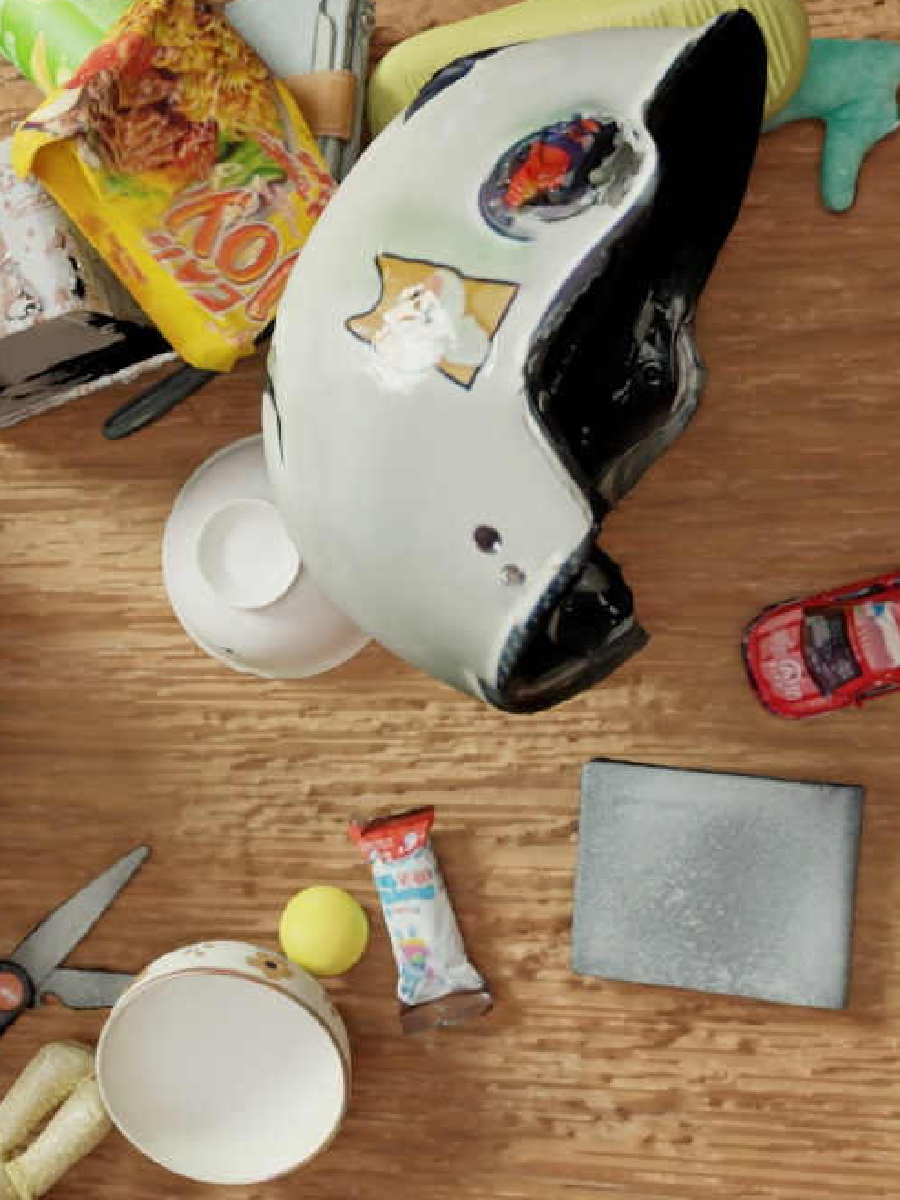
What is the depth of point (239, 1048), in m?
0.729
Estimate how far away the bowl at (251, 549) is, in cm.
76.7
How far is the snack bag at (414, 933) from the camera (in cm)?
76.4
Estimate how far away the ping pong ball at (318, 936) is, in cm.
76.8
